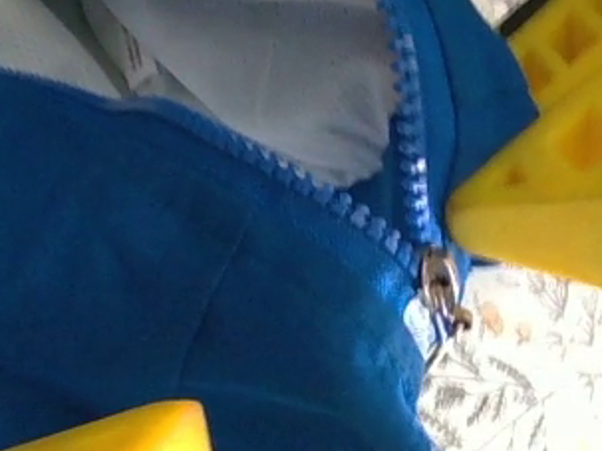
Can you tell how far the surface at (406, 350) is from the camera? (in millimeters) 130 mm
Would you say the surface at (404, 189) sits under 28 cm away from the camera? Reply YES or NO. YES
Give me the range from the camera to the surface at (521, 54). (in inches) 5.6 in
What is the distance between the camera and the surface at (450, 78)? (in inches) 5.2 in
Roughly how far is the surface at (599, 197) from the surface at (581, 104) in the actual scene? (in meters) 0.019 m
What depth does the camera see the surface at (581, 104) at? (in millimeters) 131 mm
